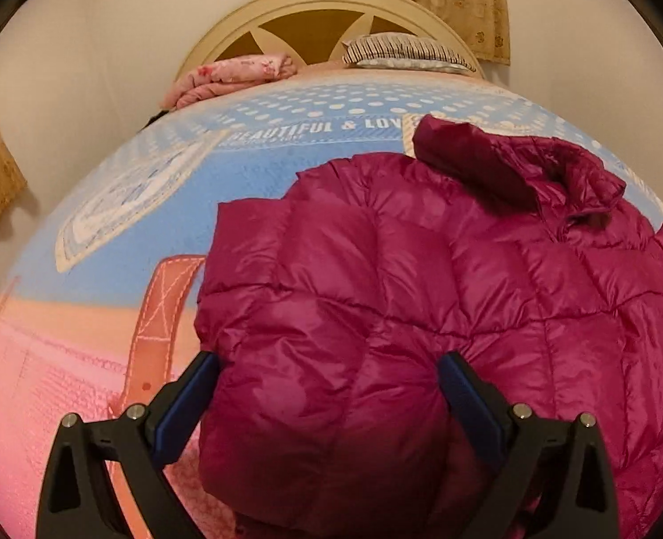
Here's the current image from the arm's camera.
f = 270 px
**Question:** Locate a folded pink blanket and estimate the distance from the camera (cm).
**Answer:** (228,79), 81 cm

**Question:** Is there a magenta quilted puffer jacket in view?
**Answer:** yes

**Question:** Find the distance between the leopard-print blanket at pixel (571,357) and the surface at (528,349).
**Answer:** This image doesn't seem to have a leopard-print blanket in it.

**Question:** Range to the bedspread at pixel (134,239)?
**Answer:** approximately 22 cm

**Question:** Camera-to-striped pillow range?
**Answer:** approximately 90 cm

